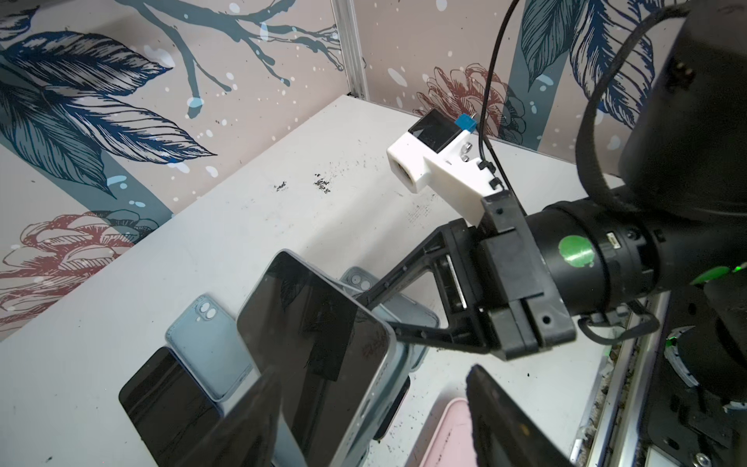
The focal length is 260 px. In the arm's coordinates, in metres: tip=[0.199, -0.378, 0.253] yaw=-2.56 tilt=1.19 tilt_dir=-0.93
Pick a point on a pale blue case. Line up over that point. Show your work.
Pale blue case: pixel (206, 343)
Where the gripper would land: (387, 410)
Gap right in the image ≈ -0.271 m
Gap up in the image ≈ 0.109 m
Image right, in the arm's axes = (cos(yaw), sin(yaw)) = (cos(-2.56), sin(-2.56)) = (-0.836, -0.549)
Image up, in the arm's axes = (-sin(yaw), cos(yaw)) = (0.549, -0.836)
Move = gap right * image right + gap up * image up = -0.271 * (-0.836, -0.549) + 0.109 * (0.549, -0.836) = (0.286, 0.058) m
Goal = tip + move = (0.199, -0.378) + (0.286, 0.058) = (0.485, -0.320) m
Length of the move = sqrt(0.286^2 + 0.058^2) = 0.292 m
Already lined up (within 0.02 m)? 0.292 >= 0.02, so no
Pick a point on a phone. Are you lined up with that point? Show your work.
Phone: pixel (169, 409)
Where the gripper would land: (387, 410)
Gap right in the image ≈ -0.284 m
Gap up in the image ≈ 0.034 m
Image right, in the arm's axes = (cos(yaw), sin(yaw)) = (cos(-2.56), sin(-2.56)) = (-0.836, -0.549)
Image up, in the arm's axes = (-sin(yaw), cos(yaw)) = (0.549, -0.836)
Move = gap right * image right + gap up * image up = -0.284 * (-0.836, -0.549) + 0.034 * (0.549, -0.836) = (0.256, 0.127) m
Goal = tip + move = (0.199, -0.378) + (0.256, 0.127) = (0.455, -0.251) m
Length of the move = sqrt(0.256^2 + 0.127^2) = 0.286 m
Lined up (within 0.02 m)? 0.286 >= 0.02, so no
